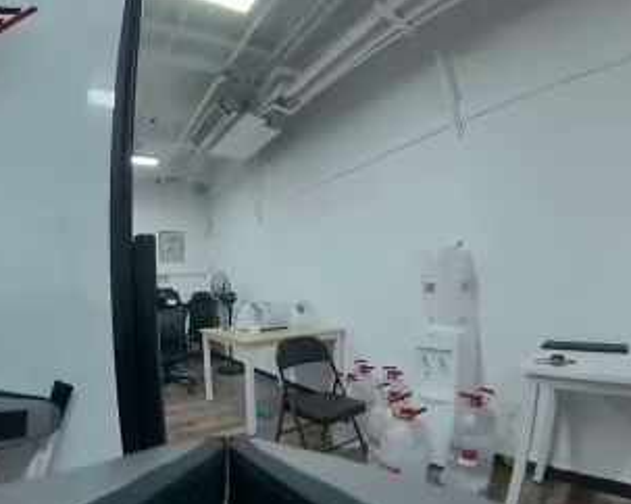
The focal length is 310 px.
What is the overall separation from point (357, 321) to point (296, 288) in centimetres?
92.7

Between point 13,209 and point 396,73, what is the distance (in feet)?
9.774

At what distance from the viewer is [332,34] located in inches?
107.62

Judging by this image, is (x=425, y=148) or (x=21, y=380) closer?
(x=21, y=380)

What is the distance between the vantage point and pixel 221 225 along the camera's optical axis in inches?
198.68

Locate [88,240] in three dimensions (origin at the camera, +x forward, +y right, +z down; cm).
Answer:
(22.9, -19.6, -1.4)

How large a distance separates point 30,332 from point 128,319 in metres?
0.088

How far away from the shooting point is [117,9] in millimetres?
272

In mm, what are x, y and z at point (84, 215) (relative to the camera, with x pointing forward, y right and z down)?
(229, -201, -37)

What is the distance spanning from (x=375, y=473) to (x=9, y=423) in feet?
0.706

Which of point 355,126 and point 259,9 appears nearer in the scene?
point 259,9

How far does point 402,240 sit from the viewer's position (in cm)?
253.1

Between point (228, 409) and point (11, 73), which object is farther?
point (228, 409)

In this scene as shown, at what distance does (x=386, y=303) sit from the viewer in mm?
2603

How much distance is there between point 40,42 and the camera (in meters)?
0.218

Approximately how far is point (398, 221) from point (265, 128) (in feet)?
6.320

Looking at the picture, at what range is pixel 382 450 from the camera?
1528 mm

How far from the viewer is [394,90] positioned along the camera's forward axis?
2.617 metres

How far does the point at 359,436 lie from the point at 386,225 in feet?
5.302

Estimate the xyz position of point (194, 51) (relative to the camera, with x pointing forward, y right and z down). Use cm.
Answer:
(273.8, -108.6, -204.9)

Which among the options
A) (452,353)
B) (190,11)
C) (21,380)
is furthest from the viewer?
(190,11)

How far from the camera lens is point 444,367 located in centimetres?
191.2

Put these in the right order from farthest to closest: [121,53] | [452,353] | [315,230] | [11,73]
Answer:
1. [315,230]
2. [452,353]
3. [121,53]
4. [11,73]
